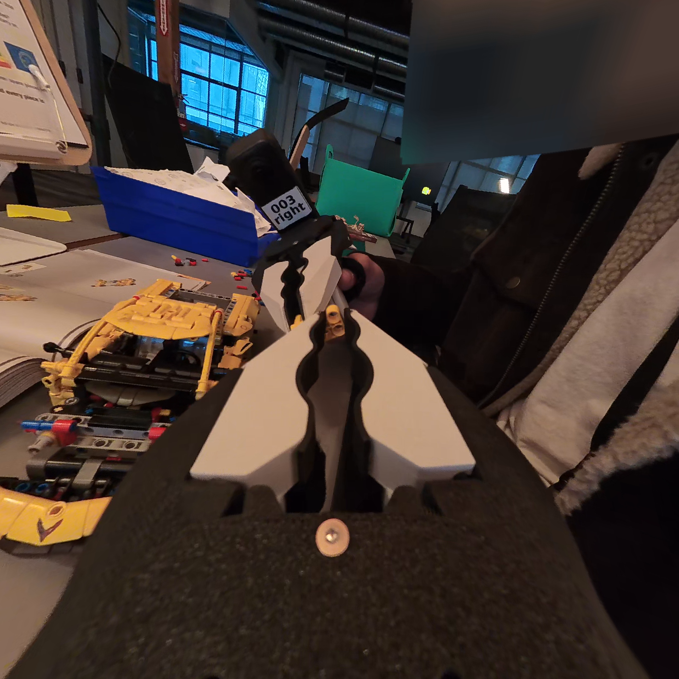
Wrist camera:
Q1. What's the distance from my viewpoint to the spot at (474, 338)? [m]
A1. Depth: 0.314m.

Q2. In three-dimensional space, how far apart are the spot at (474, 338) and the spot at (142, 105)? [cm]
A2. About 158.0cm apart.

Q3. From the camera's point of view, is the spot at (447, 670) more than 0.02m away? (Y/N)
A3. Y

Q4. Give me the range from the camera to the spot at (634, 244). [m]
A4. Approximately 0.185m.

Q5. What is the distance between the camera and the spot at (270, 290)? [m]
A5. The spot at (270, 290) sits about 0.205m away.

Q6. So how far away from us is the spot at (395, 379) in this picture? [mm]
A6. Looks like 90mm.

